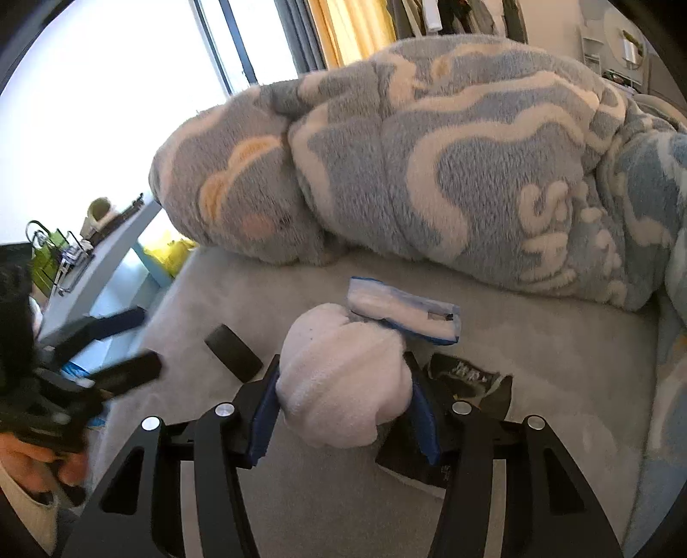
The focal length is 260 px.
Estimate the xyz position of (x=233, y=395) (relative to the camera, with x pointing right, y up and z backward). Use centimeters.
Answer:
(-7.2, -7.0, -15.4)

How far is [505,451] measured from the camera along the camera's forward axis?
0.060 m

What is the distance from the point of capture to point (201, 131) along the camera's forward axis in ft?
0.506

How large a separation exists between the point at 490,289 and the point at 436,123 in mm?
123

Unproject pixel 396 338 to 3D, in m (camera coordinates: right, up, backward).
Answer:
(0.021, -0.019, -0.099)

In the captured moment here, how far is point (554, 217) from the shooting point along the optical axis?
122 mm

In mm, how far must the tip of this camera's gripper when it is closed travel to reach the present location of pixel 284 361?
37

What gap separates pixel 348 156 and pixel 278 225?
7.3 cm

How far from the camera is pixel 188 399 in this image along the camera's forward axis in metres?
0.153

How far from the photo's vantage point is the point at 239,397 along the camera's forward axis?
0.086 m

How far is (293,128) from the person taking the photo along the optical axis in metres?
0.176

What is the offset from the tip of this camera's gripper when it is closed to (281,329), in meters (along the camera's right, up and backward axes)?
(-0.046, 0.007, -0.059)

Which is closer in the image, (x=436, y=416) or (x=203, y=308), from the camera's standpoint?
(x=436, y=416)

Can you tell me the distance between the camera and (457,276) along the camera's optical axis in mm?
187

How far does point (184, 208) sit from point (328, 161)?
0.117 metres

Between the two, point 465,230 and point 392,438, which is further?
point 465,230

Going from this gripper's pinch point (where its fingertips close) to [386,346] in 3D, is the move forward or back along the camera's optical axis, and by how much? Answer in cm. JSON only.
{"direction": "back", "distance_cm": 3.6}

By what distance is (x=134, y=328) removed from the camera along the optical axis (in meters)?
0.174

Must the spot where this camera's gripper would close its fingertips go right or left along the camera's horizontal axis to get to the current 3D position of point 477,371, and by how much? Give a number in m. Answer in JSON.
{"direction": "right", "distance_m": 0.072}

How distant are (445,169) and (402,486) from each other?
174 millimetres

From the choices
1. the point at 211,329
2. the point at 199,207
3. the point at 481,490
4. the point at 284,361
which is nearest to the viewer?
the point at 481,490

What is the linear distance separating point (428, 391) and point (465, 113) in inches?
6.76

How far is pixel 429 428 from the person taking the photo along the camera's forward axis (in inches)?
2.86

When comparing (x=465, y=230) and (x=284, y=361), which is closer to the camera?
(x=284, y=361)

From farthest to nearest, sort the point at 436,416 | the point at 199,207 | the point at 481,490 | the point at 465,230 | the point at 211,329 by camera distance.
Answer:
the point at 211,329, the point at 199,207, the point at 465,230, the point at 436,416, the point at 481,490

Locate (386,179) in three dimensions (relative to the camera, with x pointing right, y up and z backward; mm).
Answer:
(27, 68, -150)

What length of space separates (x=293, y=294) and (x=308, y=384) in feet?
0.423
